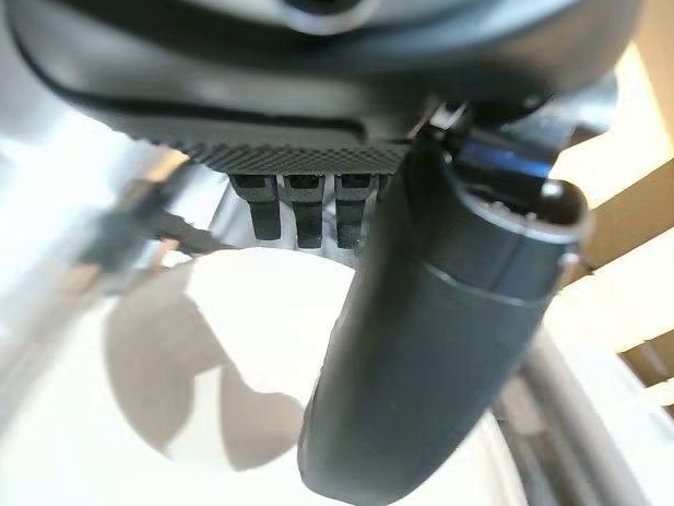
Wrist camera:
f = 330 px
the spot at [288, 185] depth estimate:
12.4 cm
the spot at [370, 427] depth estimate:
6.4 cm
the spot at [84, 70] depth estimate:
4.5 cm
the spot at [430, 463] depth estimate:
6.7 cm
the spot at [352, 422] depth estimate:
6.6 cm
the spot at [387, 12] depth estimate:
3.9 cm
